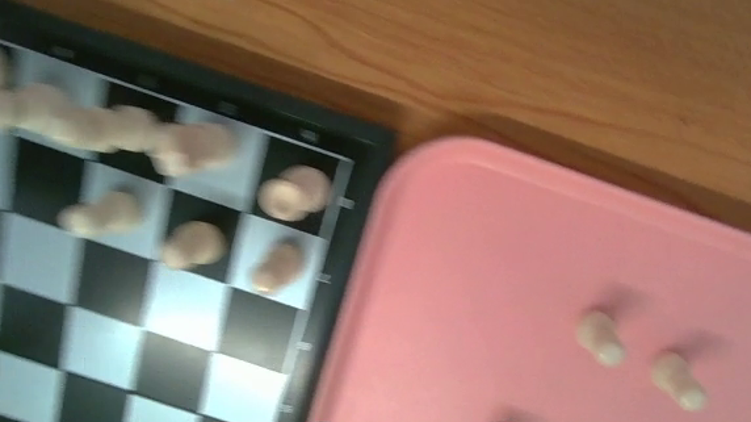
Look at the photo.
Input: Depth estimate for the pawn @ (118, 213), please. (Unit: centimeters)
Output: 19.4
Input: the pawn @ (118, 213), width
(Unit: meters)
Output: 0.012
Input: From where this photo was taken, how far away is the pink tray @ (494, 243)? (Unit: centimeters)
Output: 21.2
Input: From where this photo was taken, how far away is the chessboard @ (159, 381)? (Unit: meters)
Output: 0.223
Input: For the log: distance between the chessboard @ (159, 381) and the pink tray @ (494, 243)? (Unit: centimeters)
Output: 15.7
